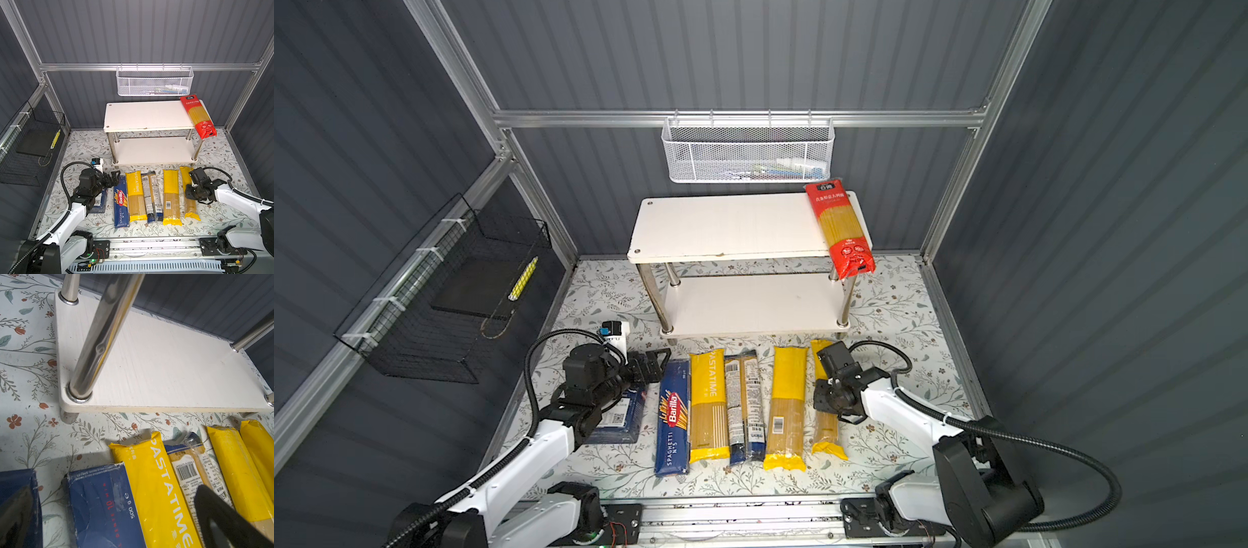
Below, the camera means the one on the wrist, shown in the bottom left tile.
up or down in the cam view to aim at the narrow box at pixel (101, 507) down
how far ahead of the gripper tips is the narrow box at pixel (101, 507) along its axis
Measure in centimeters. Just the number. 4.3
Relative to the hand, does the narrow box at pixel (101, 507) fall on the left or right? left
